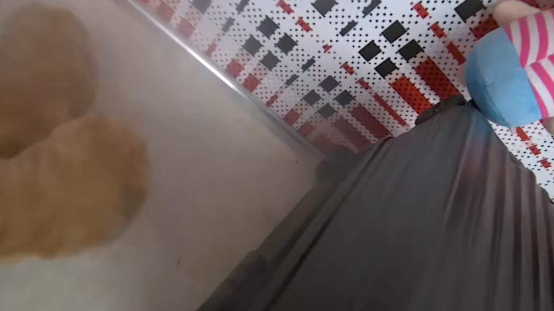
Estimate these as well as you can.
Please tell me how long the blue plush at x=498, y=83 is. Roughly is fine. Spell it out. Eight centimetres.
